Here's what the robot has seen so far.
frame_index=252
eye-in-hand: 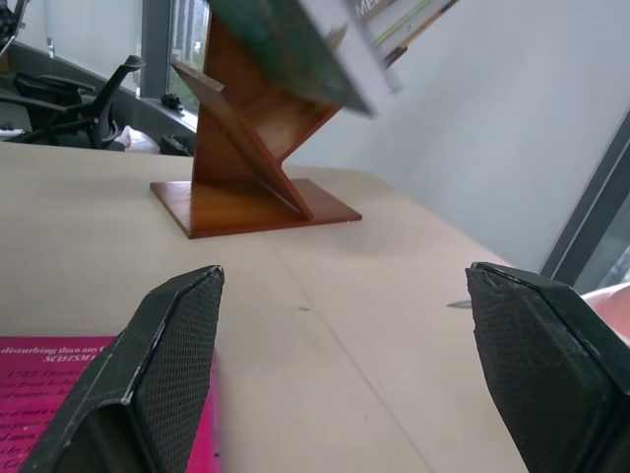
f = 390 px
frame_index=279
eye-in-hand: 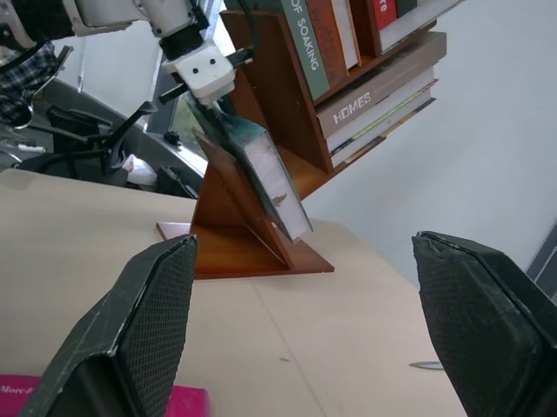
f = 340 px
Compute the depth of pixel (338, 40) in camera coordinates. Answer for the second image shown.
17.4 inches
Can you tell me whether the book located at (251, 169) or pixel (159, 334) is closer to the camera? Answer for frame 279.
Pixel (159, 334)
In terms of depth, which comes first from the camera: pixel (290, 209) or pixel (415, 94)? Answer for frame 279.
Pixel (290, 209)
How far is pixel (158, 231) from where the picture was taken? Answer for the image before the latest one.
16.9 inches
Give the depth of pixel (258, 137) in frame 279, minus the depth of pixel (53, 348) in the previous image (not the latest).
5.4 inches
